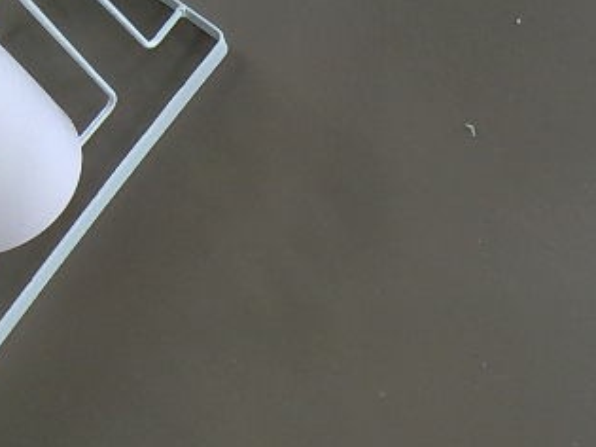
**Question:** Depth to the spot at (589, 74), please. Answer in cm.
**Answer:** About 43.8 cm

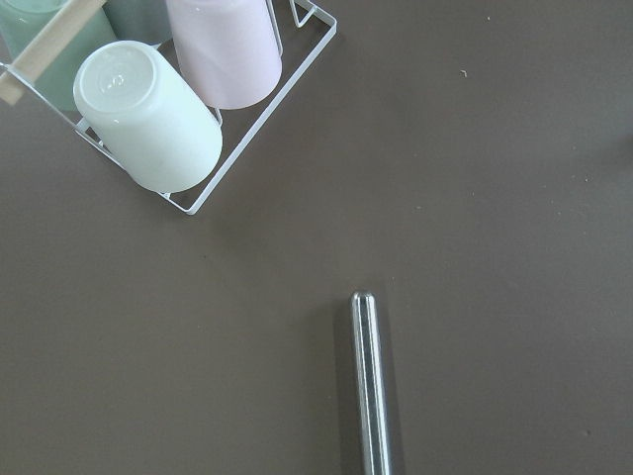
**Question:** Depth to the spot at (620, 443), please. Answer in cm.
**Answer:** About 38.2 cm

